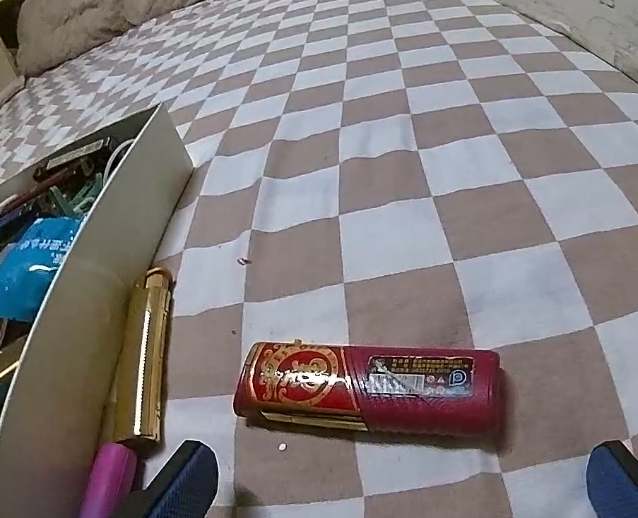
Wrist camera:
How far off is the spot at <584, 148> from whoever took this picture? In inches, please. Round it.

7 in

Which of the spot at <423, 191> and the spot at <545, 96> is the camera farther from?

The spot at <545, 96>

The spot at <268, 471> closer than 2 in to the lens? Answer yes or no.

No

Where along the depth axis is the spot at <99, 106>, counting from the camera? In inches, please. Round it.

19 in

